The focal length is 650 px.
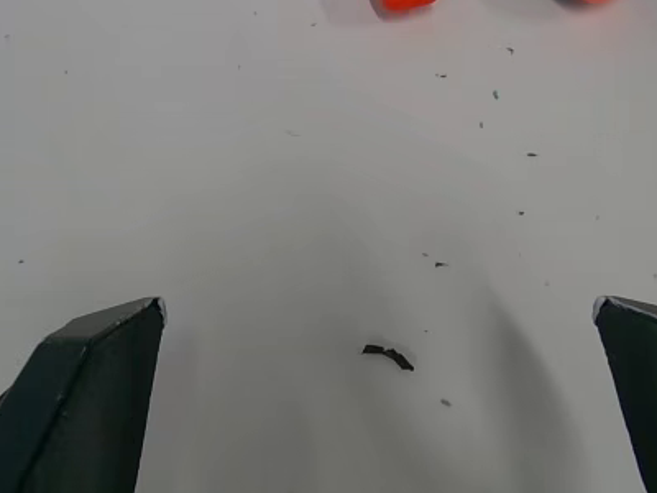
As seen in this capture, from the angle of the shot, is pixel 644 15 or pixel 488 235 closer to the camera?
pixel 488 235

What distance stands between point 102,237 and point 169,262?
0.017 m

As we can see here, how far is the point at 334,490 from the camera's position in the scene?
12.5cm

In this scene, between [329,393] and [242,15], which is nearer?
[329,393]

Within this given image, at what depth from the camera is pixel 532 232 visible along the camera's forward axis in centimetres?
15.2

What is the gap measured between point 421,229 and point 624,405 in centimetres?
6.8

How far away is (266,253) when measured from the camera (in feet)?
0.487

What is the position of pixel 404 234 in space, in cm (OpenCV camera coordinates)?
(1.8, -0.3, 15.2)

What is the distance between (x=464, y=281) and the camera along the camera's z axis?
0.480 ft

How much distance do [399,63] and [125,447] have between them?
0.127m

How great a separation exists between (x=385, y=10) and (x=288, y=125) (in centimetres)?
4.7

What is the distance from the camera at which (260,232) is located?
0.495 feet

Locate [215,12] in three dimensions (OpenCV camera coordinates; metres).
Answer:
(-0.031, -0.064, 0.181)

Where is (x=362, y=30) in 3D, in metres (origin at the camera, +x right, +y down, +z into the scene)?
(0.009, -0.059, 0.180)

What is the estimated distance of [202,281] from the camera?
14.5cm

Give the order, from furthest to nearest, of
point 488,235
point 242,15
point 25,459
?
point 242,15
point 488,235
point 25,459

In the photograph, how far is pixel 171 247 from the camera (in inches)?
5.85

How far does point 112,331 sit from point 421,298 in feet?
0.257

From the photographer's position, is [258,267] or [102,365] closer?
[102,365]

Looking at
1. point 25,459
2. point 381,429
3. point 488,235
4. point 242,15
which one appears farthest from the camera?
point 242,15

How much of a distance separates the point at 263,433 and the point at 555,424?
60mm

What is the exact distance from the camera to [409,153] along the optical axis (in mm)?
162

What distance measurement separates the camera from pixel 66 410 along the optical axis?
6.6 centimetres
